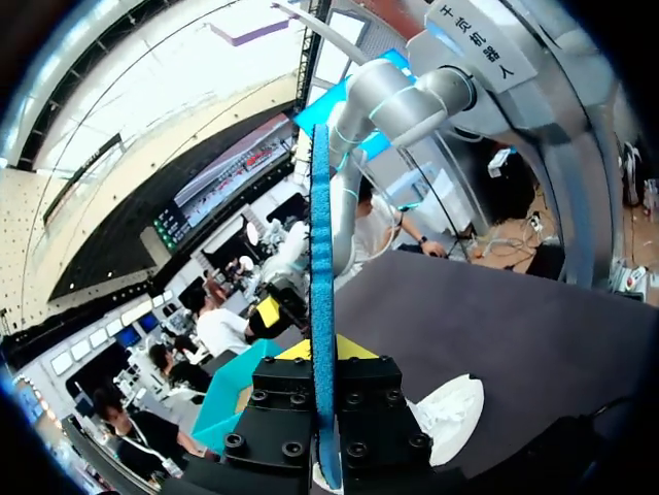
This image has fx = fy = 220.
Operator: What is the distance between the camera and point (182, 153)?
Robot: Close to 14.4 feet.
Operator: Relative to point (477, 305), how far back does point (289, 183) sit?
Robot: Close to 22.2 feet.
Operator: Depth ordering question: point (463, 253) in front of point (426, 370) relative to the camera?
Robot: No
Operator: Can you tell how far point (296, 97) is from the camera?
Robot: Approximately 17.7 feet.
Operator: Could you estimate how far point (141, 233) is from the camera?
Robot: Somewhere near 17.6 feet.
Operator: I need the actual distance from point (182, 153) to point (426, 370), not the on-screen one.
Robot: Approximately 20.8 feet.
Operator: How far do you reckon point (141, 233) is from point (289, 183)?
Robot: Somewhere around 18.3 feet.
